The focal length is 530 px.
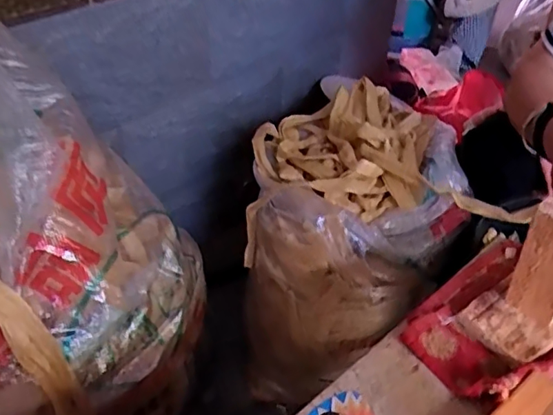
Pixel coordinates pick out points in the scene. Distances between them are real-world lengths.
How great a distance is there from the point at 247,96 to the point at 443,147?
16.88 inches

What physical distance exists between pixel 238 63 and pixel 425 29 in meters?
1.06

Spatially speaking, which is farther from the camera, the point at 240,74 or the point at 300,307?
the point at 240,74

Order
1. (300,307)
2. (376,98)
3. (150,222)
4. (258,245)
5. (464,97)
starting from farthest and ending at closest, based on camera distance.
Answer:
(464,97)
(376,98)
(258,245)
(300,307)
(150,222)

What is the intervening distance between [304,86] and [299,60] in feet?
0.27

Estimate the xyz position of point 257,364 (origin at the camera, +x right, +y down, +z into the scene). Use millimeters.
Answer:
(-33, 276, 934)

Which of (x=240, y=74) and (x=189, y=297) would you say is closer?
(x=189, y=297)

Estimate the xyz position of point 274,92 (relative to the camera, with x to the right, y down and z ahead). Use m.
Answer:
(-0.003, -0.237, 1.102)

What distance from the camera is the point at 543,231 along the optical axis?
1.362 feet

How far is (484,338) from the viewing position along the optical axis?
462 millimetres

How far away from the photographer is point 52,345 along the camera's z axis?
0.54 meters

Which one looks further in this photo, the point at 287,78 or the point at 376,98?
the point at 287,78

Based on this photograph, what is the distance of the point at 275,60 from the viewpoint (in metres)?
1.03

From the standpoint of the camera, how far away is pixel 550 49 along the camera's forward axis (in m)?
0.72

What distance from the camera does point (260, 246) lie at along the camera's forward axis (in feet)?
2.65

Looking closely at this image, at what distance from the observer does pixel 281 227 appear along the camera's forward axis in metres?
0.74

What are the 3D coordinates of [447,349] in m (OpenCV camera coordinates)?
(0.149, 0.124, 0.461)

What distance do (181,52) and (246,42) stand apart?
136 millimetres

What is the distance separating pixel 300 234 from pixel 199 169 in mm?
427

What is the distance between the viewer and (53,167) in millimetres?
545

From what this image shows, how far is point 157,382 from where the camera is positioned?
28.81 inches

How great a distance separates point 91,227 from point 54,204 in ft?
0.14

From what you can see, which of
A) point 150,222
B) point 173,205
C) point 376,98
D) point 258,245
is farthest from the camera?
point 173,205
